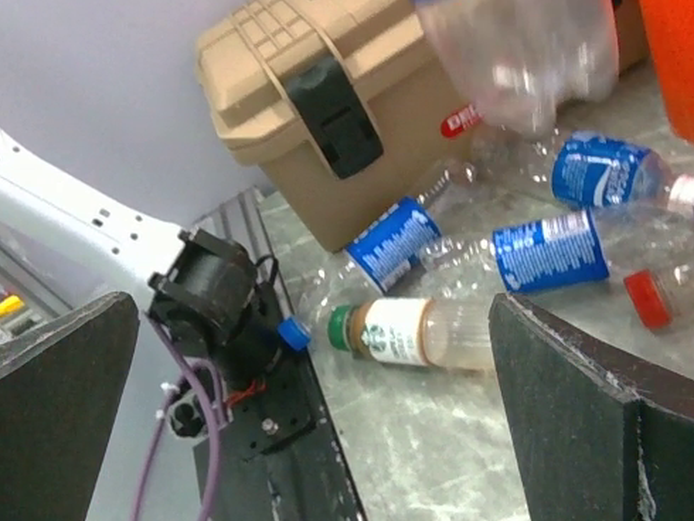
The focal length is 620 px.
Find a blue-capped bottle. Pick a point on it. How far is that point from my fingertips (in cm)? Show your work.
Where the fingertips would meet: pixel (313, 307), depth: about 14.9 cm
Blue-capped bottle: pixel (357, 275), depth: about 55.1 cm
Ahead = object depth - fingertip depth = 55.1 - 14.9 = 40.2 cm
Right of the fingertips: about 2.4 cm
Down from the fingertips: about 2.2 cm
Total distance = sqrt(ahead^2 + right^2 + down^2) = sqrt(40.2^2 + 2.4^2 + 2.2^2) = 40.3 cm
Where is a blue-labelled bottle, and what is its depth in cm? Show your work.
Position in the image: (589, 245)
Opposite edges: (576, 212), (587, 281)
Size in pixels = sqrt((587 - 576)^2 + (281 - 212)^2) = 70 px
Actual size: about 5.5 cm
Depth = focal length * actual size / size in pixels = 620 * 5.5 / 70 = 48.7 cm
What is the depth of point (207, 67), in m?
0.594
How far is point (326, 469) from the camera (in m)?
0.478
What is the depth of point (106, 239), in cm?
47.7
